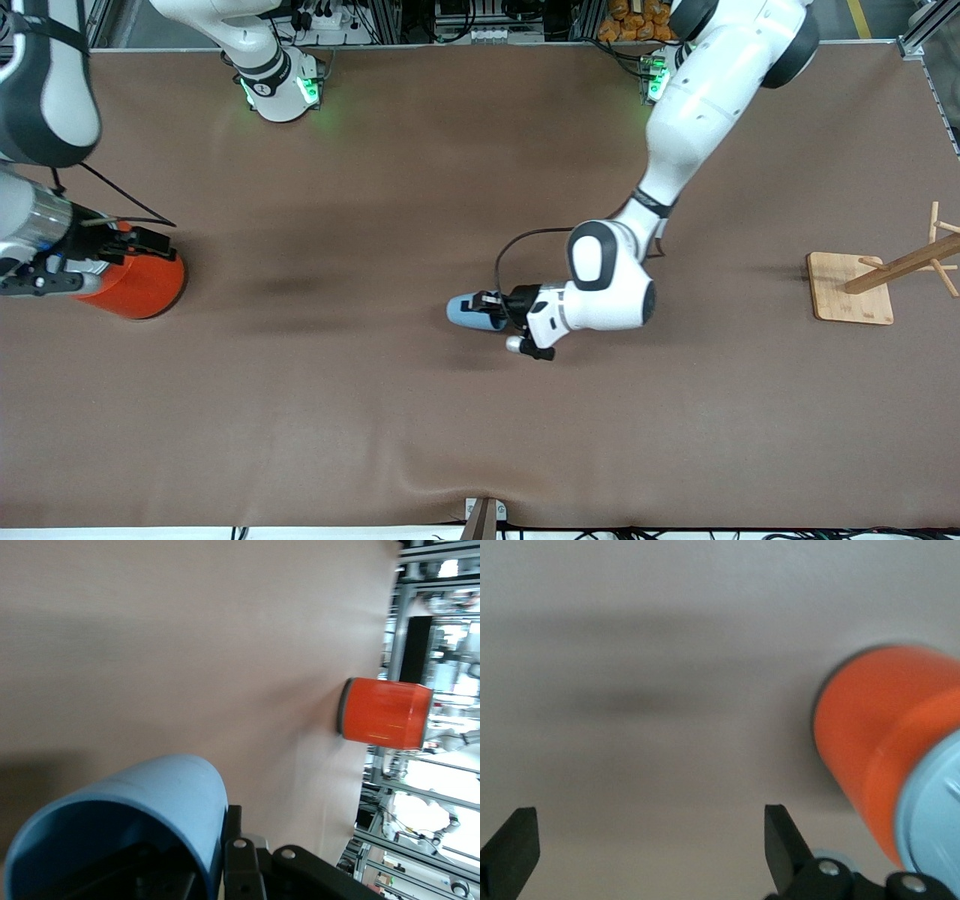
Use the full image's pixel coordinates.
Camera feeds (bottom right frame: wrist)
Give the lateral move that would center the gripper on the grey lid at pixel (953, 803). Give it in mm. Answer in JSON. Positive means right.
Answer: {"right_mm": 200}
Camera distance of the grey lid at pixel (953, 803)? Give it in mm. Answer in JSON.
Answer: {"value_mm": 260}
